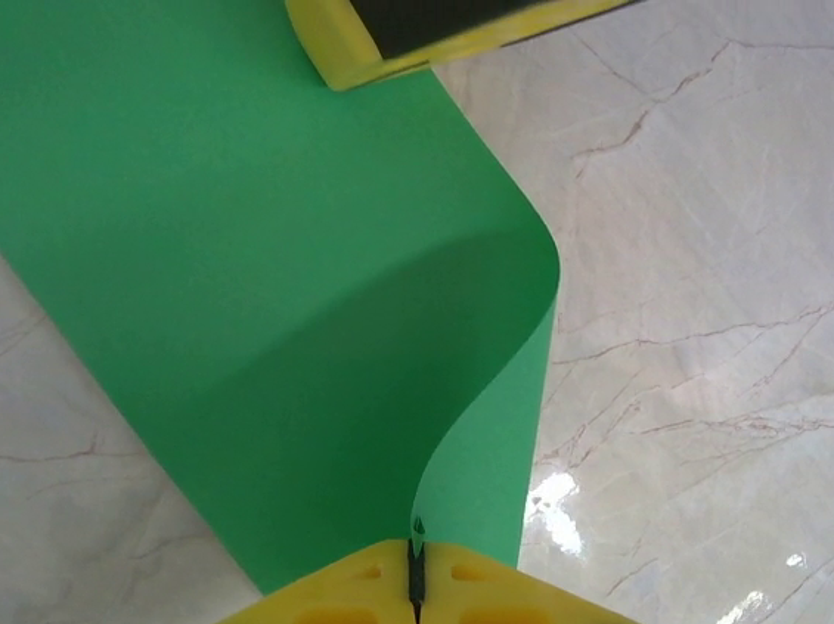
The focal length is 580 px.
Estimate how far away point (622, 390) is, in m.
0.151
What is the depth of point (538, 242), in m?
0.140
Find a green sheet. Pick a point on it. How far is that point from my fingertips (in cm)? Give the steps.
Where the fingertips would meet: at (418, 575), depth: about 9.3 cm
Green sheet: at (298, 273), depth: about 12.1 cm
Ahead = object depth - fingertip depth = 12.1 - 9.3 = 2.8 cm
Right of the fingertips: about -2.5 cm
Down from the fingertips: about -5.2 cm
Distance = sqrt(ahead^2 + right^2 + down^2) = sqrt(2.8^2 + (-2.5)^2 + (-5.2)^2) = 6.4 cm
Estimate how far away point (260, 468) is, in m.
0.118
